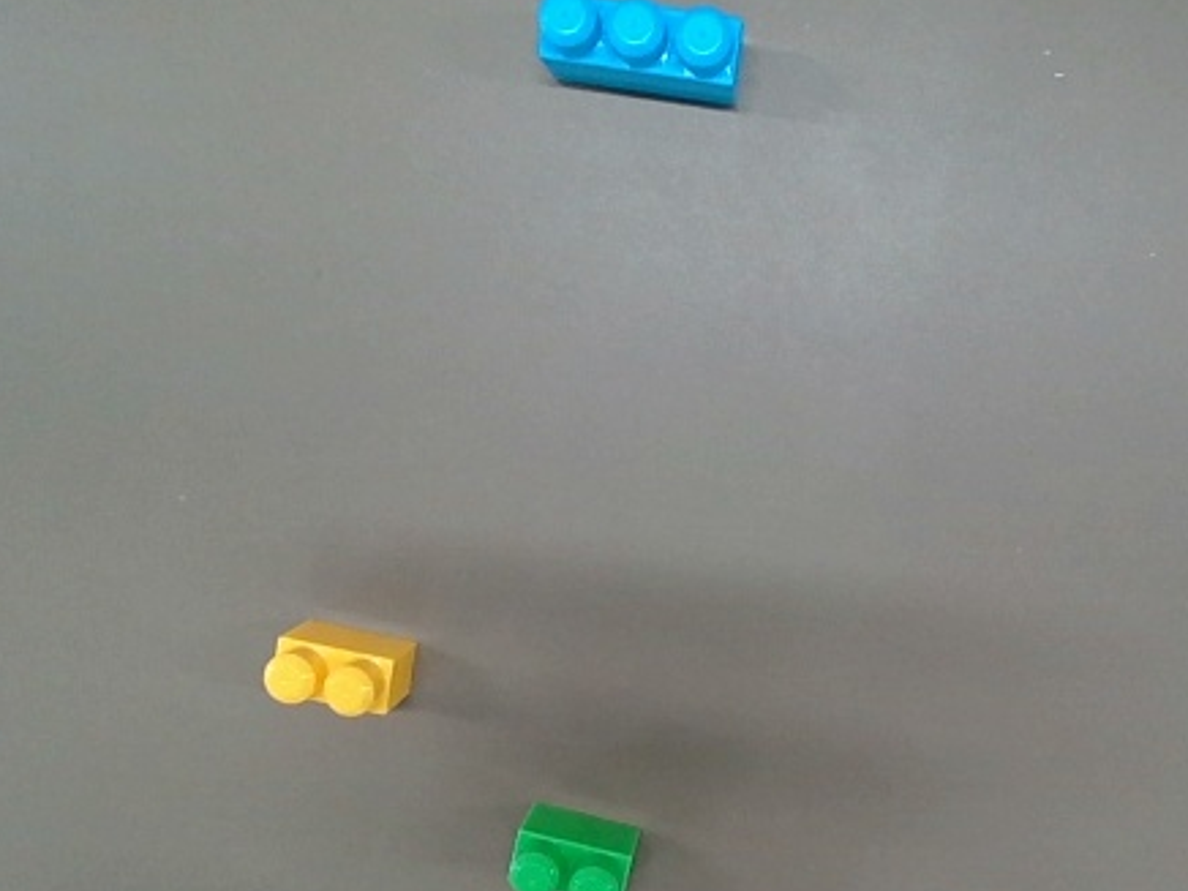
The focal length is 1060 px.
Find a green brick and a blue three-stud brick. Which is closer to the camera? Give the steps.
Green brick: pixel (579, 854), depth ≈ 55.9 cm
Blue three-stud brick: pixel (641, 50), depth ≈ 49.0 cm
Compare the depths: 49.0 < 55.9
Closer to the camera: blue three-stud brick
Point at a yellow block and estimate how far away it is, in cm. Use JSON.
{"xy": [350, 671], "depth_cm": 53.8}
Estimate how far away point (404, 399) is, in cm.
56.5
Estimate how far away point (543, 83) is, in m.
0.538
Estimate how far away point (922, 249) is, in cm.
54.7
